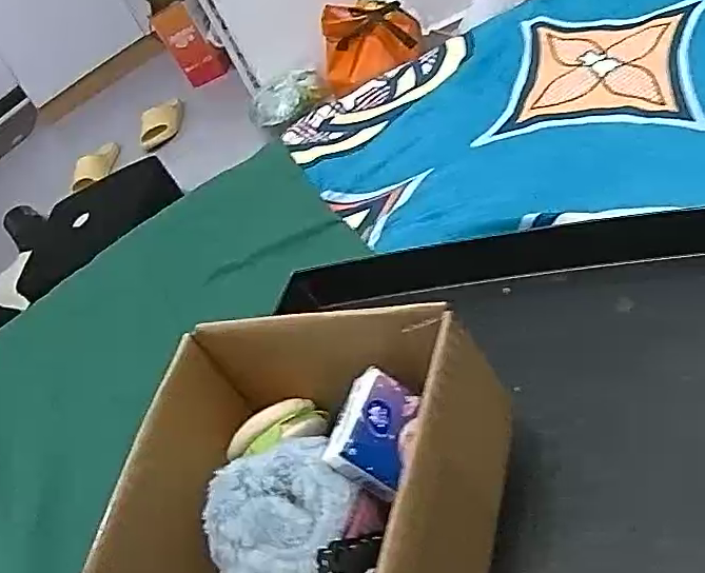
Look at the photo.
What's the depth of point (x=50, y=276) in this frame, in m?
Answer:
1.37 m
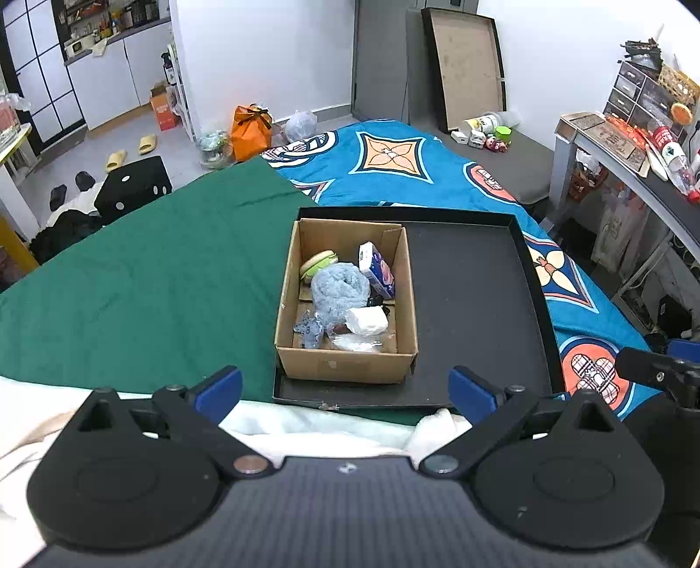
What's the depth of point (x=393, y=357) in this frame, in m?
Answer:
0.34 m
